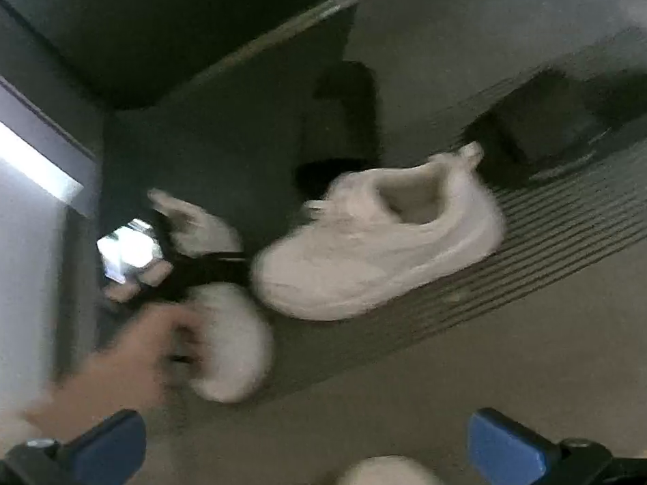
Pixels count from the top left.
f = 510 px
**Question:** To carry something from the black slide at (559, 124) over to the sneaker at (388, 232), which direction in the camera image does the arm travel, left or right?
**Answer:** Left.

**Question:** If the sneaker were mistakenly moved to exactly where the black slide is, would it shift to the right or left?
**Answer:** Right.

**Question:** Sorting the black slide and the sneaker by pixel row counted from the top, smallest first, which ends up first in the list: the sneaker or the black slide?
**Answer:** The black slide.

